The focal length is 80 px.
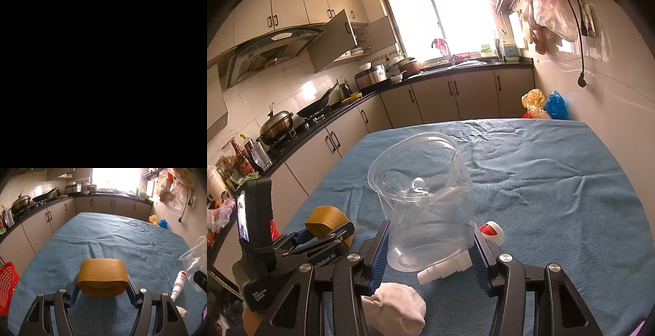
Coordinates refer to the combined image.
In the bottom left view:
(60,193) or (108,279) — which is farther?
(60,193)

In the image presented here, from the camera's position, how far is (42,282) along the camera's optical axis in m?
0.120

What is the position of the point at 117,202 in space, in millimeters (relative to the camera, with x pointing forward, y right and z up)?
(1151, 258, 888)

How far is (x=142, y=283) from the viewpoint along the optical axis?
138 millimetres

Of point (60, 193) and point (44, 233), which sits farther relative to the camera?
point (60, 193)

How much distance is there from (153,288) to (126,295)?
64mm

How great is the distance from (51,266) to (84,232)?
0.506 feet

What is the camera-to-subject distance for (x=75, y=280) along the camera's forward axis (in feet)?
0.308

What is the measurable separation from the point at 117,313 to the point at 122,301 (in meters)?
0.022

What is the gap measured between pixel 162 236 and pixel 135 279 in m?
0.283

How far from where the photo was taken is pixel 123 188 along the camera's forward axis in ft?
4.222

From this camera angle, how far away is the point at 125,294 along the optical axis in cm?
12.2

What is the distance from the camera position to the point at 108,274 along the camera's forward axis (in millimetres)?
83

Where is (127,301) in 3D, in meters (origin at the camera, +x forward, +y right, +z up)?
(0.113, 0.042, -0.081)

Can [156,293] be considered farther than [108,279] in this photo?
Yes

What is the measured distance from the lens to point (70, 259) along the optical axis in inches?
6.67

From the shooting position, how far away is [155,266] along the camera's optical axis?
6.66 inches
